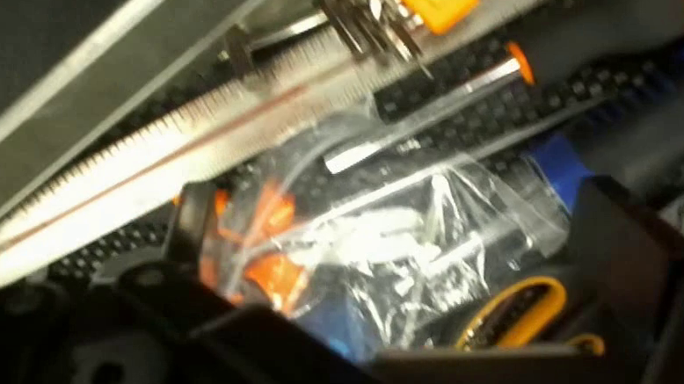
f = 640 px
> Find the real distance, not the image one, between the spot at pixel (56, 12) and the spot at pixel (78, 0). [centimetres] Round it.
4 centimetres
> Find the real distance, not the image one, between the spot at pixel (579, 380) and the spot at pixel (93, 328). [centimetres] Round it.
7 centimetres
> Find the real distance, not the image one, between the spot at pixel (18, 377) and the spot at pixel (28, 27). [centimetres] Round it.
110 centimetres
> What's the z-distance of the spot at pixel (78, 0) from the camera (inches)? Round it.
40 inches
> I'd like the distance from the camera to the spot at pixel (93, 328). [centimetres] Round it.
10 centimetres
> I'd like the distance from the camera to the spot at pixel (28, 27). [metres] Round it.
1.04 metres
